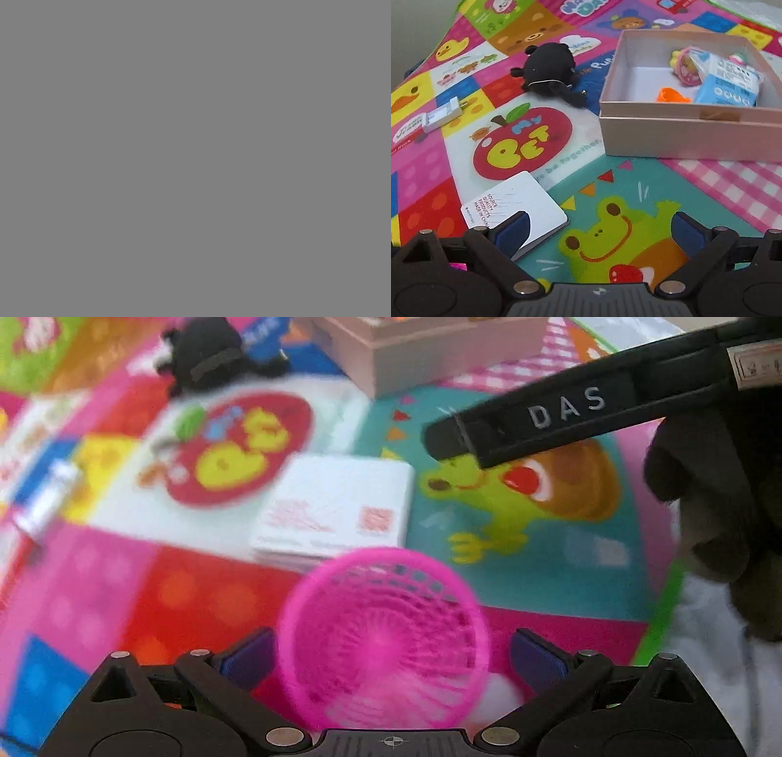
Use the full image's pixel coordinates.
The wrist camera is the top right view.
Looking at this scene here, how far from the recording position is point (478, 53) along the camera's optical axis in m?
0.596

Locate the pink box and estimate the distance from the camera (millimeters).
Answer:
(695,134), 209 millimeters

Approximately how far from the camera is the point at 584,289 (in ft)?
0.177

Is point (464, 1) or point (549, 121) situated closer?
point (549, 121)

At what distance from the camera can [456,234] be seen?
0.214 m

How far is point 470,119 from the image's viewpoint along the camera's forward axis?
36.1cm

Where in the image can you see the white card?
[516, 207]

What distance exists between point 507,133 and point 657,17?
1.644 feet

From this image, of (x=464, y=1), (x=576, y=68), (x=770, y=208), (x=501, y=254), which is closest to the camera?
(x=501, y=254)

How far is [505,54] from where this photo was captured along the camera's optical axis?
1.786ft

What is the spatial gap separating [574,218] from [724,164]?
0.156 meters

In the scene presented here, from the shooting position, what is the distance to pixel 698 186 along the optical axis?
0.687 ft

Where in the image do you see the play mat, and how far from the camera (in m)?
(712,197), 0.197 m

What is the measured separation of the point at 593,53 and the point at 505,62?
0.209m

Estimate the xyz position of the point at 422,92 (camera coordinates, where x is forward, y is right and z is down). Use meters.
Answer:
(0.500, -0.416, -0.162)

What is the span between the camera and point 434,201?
0.250 m

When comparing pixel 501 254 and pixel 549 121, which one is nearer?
pixel 501 254

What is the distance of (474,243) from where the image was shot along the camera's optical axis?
0.074 m

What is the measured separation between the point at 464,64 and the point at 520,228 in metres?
0.599

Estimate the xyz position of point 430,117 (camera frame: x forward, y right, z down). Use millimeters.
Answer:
(373, -282, -72)
